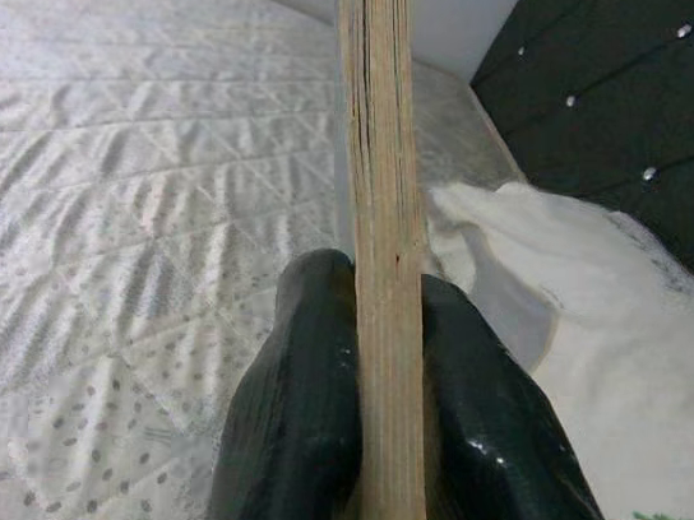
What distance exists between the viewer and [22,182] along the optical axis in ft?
1.592

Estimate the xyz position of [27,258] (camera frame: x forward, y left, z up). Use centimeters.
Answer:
(43.0, 26.9, 0.2)

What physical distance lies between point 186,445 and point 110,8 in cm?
74.8

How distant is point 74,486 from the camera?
1.076 feet

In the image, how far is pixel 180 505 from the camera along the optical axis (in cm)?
34.7

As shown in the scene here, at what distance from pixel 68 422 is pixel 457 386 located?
0.368 m

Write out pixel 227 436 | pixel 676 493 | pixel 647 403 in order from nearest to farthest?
pixel 227 436 < pixel 676 493 < pixel 647 403

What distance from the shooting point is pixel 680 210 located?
2.350 ft

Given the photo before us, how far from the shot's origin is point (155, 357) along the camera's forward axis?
0.416m

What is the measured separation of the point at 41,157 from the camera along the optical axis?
52.1 cm

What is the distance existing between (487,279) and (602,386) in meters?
0.166

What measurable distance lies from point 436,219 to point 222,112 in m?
0.340

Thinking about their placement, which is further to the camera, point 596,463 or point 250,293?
point 250,293

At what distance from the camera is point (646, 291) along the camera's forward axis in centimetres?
51.2

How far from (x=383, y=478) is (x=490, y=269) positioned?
52.6 centimetres

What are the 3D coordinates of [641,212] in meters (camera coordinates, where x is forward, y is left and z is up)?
(0.773, -0.437, 0.071)

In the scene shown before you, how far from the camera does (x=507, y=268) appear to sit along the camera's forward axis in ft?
1.805

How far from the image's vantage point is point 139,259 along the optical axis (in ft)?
1.577

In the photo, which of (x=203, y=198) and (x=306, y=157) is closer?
(x=203, y=198)

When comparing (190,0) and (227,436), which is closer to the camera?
(227,436)

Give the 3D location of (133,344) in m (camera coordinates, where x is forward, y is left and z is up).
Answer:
(0.415, 0.172, -0.068)

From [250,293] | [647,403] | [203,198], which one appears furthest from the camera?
[203,198]

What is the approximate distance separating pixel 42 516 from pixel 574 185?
2.902 feet
